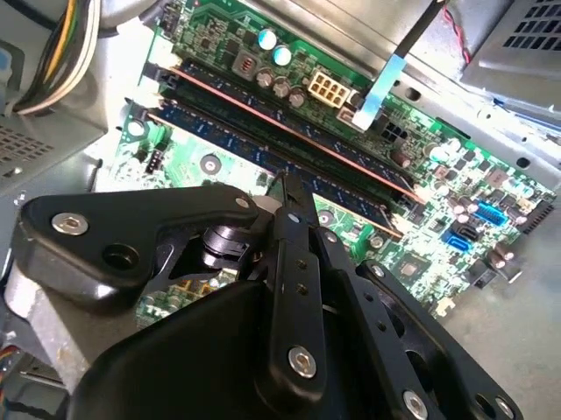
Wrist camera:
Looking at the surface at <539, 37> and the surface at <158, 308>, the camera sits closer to the surface at <539, 37>.
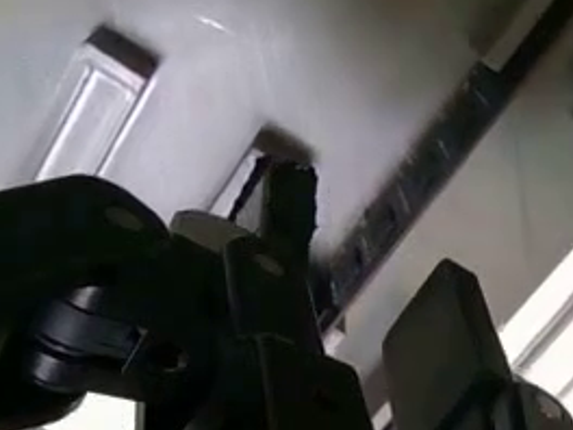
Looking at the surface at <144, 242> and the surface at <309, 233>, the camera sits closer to the surface at <144, 242>.
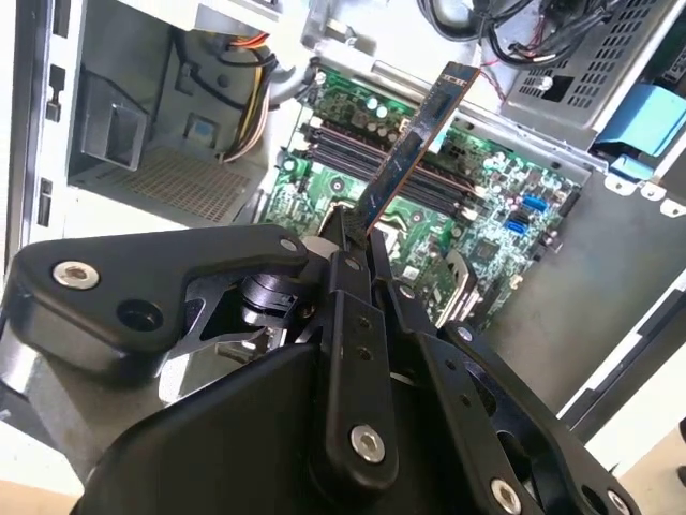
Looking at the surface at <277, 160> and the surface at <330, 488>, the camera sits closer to the surface at <330, 488>.
